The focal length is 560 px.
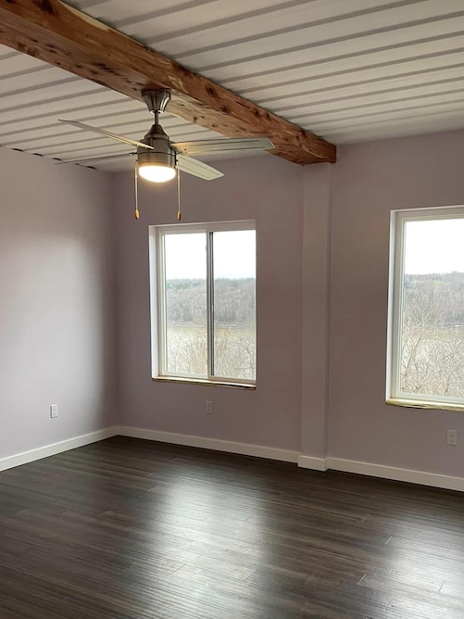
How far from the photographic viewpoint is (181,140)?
441 centimetres

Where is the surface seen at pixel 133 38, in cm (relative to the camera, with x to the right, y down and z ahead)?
(-44, -123, 263)

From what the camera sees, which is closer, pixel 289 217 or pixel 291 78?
pixel 291 78

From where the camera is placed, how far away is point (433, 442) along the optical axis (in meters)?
4.18

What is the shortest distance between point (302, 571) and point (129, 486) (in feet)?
5.88

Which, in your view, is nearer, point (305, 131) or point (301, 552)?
point (301, 552)

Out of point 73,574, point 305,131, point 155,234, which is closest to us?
point 73,574

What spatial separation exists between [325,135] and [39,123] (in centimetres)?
204

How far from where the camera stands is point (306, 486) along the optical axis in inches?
166

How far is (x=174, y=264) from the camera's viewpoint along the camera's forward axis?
567 centimetres

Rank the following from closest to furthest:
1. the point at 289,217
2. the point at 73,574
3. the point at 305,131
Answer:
the point at 73,574 → the point at 305,131 → the point at 289,217

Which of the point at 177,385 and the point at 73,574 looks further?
the point at 177,385

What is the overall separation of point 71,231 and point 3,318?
1099mm

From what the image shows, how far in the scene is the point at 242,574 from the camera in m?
2.90

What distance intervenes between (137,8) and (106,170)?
3.46 meters

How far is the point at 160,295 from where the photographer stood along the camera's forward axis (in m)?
5.75

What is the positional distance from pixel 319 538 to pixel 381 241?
7.57ft

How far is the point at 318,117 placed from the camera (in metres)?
3.71

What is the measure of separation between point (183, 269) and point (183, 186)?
31.2 inches

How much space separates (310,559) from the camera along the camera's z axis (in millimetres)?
3045

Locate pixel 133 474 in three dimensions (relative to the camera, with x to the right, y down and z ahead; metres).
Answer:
(-0.81, 1.36, 4.55)

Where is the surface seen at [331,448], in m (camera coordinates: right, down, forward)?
(0.84, 1.18, 4.63)

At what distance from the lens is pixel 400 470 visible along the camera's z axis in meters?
4.32
